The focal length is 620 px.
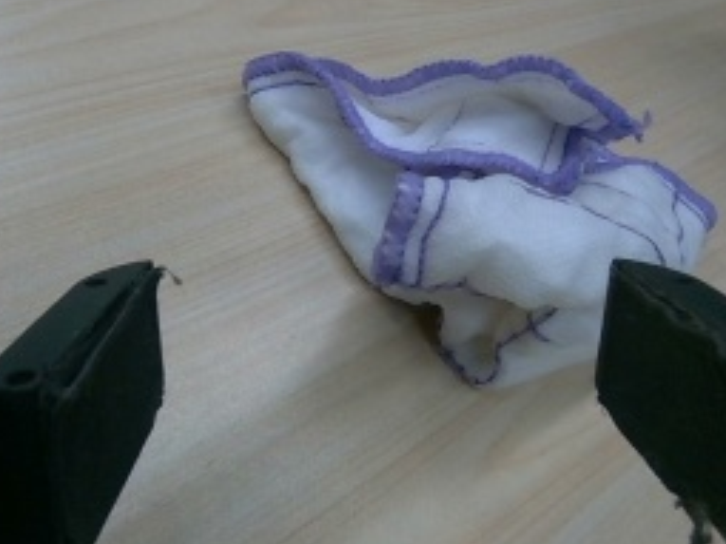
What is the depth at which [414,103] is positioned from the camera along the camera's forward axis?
0.635ft

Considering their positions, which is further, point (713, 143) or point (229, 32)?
point (713, 143)

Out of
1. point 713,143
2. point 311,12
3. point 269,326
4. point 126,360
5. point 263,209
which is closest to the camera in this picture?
point 126,360

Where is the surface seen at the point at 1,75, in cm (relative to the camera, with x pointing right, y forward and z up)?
(-11.1, 18.1, 6.0)

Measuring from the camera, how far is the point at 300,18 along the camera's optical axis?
0.809ft

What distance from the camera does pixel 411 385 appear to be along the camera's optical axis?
169 mm

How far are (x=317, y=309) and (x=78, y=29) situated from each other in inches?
5.08

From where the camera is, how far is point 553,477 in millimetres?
168

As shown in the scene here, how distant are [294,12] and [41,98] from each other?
0.110 m

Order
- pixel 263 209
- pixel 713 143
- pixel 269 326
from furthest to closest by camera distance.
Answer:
pixel 713 143
pixel 263 209
pixel 269 326

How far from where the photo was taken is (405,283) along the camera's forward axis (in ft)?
0.474

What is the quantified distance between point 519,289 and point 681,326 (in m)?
0.066

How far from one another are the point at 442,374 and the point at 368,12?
0.554 ft

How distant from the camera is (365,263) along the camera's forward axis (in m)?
0.182

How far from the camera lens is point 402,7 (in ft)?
0.905

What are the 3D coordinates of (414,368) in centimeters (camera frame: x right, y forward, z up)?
(1.4, 17.2, -2.6)

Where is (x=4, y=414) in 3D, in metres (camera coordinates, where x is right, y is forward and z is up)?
(-0.037, 0.063, -0.015)

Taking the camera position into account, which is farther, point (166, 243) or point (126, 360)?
point (166, 243)

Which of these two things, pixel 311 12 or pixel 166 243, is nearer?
pixel 166 243

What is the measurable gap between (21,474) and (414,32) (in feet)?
0.805

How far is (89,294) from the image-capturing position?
0.083 meters

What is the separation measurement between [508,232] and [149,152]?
0.361 ft

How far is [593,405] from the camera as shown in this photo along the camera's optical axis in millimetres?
185
